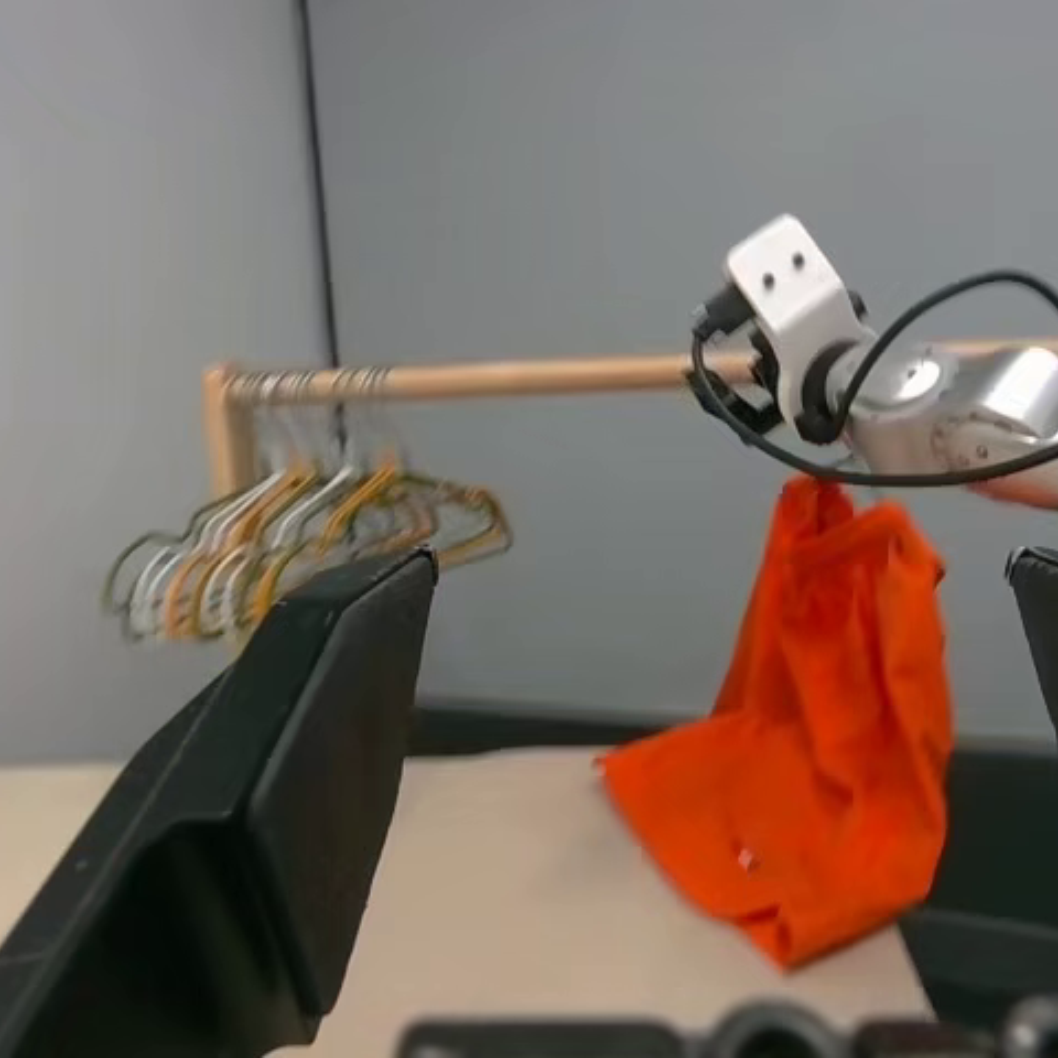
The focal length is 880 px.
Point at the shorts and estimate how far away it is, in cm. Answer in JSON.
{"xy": [821, 730], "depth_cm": 60.4}
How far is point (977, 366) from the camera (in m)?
0.388
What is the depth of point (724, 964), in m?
0.447
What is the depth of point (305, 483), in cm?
72.0
